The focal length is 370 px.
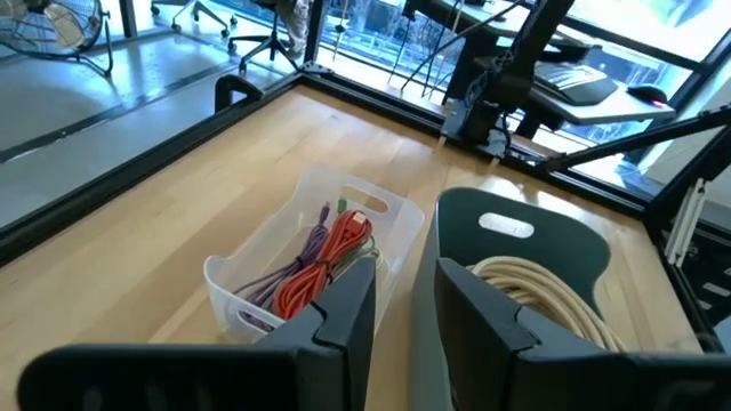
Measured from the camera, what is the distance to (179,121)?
202.0 cm

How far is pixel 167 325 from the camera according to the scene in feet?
1.006

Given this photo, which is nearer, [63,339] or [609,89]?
[63,339]

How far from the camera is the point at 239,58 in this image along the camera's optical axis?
9.363 feet

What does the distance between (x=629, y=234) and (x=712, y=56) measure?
3.086m

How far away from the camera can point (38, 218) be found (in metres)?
0.333

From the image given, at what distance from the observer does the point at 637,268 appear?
564 millimetres

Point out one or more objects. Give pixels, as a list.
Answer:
- clear tray [242,270]

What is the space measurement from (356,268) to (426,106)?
0.736 m

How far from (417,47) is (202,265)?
9.933 ft

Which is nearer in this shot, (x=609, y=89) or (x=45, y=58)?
(x=609, y=89)

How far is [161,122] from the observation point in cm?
196.5

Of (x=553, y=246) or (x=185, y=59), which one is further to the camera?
(x=185, y=59)

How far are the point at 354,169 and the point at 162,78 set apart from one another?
90.92 inches

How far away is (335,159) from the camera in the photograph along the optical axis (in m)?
0.567

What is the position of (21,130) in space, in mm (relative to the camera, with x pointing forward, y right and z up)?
(1631, -1549, 351)

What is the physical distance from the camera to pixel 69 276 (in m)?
0.315

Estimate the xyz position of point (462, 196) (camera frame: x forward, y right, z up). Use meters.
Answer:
(0.368, 0.093, 0.012)
